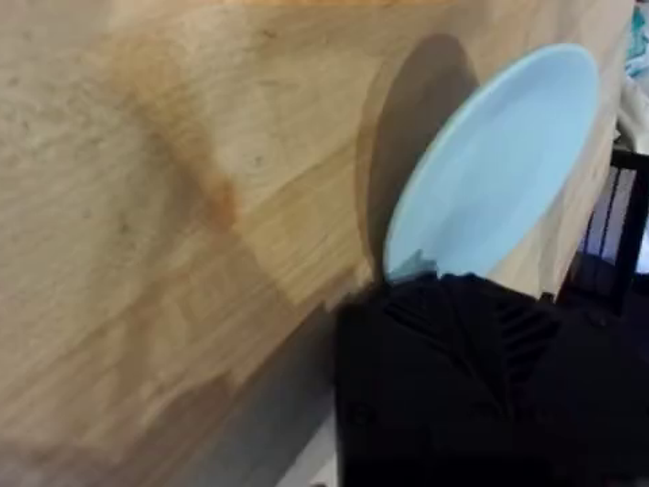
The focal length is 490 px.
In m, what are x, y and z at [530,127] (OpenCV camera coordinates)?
(0.079, -0.044, 0.189)

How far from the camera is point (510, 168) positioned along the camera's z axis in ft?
0.64

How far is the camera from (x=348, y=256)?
16.4cm

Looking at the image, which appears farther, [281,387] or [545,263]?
[545,263]

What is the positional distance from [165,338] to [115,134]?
0.04 meters

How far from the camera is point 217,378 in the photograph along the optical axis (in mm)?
122

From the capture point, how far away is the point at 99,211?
0.09 metres

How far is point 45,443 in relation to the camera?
0.09m

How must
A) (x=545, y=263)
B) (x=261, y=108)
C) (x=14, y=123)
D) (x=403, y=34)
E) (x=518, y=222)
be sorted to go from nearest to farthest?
(x=14, y=123)
(x=261, y=108)
(x=403, y=34)
(x=518, y=222)
(x=545, y=263)

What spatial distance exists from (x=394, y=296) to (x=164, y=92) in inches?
4.30

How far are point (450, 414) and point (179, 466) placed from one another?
68 mm

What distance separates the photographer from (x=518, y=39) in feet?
0.89

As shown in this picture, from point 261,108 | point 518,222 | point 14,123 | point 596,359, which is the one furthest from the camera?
point 518,222

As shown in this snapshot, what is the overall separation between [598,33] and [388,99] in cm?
41.1

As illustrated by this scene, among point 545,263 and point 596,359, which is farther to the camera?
point 545,263

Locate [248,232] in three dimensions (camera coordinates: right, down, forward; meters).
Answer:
(-0.019, -0.003, 0.121)

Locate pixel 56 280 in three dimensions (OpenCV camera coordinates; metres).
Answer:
(-0.046, 0.006, 0.084)

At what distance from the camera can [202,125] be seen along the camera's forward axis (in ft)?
0.34

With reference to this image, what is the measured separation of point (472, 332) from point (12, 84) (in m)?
0.14

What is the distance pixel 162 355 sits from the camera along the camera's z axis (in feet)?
0.35

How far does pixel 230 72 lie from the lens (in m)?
0.11

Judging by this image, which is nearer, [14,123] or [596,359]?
[14,123]
